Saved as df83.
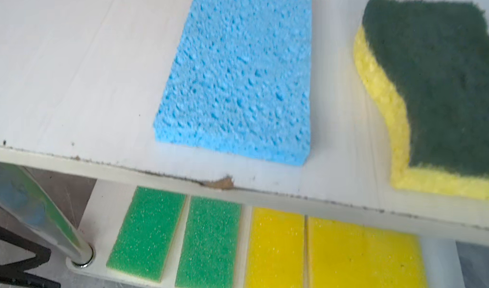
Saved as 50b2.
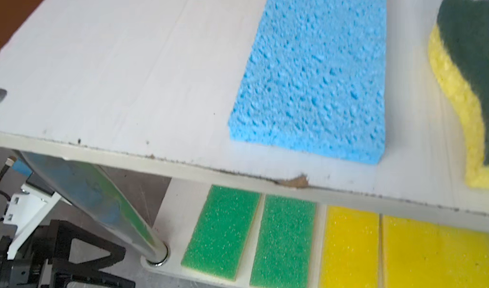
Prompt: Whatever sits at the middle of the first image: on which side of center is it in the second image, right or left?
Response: Right.

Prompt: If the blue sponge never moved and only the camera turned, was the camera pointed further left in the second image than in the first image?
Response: Yes.

